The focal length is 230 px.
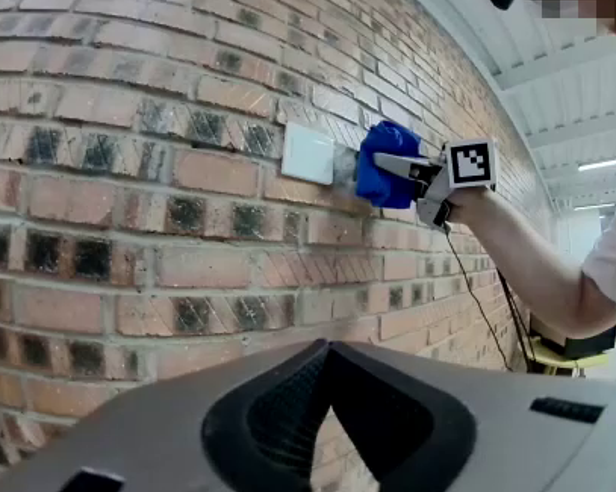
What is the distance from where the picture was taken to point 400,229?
468mm

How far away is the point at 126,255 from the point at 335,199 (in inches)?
12.23

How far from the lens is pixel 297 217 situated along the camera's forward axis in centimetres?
34.0

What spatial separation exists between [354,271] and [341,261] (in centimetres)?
3.7

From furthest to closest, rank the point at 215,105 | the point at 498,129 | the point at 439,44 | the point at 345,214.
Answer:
the point at 498,129
the point at 439,44
the point at 345,214
the point at 215,105

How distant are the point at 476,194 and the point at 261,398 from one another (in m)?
0.381

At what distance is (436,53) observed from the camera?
2.181ft

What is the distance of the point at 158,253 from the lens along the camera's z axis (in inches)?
9.68

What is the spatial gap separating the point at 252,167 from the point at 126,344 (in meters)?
0.278

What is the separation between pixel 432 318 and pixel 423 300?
2.95 inches

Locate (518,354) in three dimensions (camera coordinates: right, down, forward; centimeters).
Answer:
(156.5, 85.8, 125.8)

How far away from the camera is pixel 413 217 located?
0.497 m

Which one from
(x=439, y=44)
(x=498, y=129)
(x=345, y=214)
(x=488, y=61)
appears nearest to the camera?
(x=345, y=214)

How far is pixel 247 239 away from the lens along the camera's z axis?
0.990 ft

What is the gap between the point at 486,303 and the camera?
77.1 cm

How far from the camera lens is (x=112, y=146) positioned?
0.695 ft

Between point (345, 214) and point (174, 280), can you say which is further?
point (345, 214)

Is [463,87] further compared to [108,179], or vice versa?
[463,87]

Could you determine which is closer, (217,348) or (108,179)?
(108,179)

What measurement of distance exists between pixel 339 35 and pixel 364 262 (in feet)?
1.673

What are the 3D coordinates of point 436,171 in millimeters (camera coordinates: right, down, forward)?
(194, -111, 304)

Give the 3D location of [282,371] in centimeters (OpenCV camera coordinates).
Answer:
(-1.0, 4.7, 8.1)

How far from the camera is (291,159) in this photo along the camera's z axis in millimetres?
331
